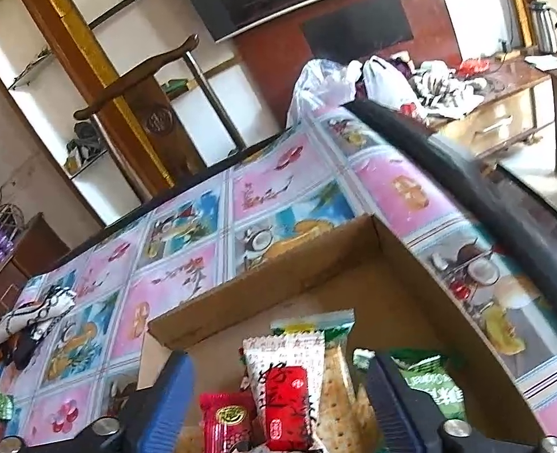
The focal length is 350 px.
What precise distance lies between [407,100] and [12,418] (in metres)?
1.421

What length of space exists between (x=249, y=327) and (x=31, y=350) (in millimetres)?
387

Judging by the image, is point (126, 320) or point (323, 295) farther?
point (126, 320)

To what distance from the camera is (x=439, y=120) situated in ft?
4.100

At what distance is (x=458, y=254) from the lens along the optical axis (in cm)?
22.9

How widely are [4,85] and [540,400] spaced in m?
1.711

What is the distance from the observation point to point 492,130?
4.501 ft

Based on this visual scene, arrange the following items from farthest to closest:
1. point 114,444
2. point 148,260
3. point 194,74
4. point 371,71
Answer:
point 371,71 > point 194,74 > point 148,260 > point 114,444

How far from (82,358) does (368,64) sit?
1.287 m

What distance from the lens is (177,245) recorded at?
1.446ft

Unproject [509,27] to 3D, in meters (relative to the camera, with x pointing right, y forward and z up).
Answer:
(1.338, 1.499, 1.219)

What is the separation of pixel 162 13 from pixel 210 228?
1.304 m

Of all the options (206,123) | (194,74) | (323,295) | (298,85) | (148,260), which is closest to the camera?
(323,295)

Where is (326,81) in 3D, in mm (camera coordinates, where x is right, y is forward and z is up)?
(186, 1312, 582)

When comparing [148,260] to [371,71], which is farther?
[371,71]

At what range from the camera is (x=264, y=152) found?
0.542 meters

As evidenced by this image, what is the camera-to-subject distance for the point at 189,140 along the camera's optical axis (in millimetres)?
1072

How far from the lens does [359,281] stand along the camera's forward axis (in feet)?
0.832

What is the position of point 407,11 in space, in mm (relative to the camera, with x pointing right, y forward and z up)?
(621, 1406, 1070)

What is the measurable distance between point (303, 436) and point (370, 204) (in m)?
0.235

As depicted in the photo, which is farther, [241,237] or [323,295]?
[241,237]

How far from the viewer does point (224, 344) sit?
265 mm

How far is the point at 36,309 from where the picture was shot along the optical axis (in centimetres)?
43.1
